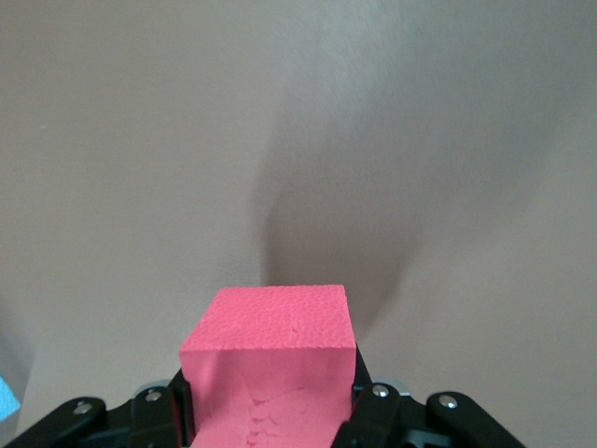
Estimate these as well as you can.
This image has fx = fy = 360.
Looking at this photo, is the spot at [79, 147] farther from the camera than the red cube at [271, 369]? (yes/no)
yes
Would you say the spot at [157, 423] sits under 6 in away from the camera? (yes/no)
yes
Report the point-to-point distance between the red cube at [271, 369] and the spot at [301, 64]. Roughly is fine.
I'd say 6 in.
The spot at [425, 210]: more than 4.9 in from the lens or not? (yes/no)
yes
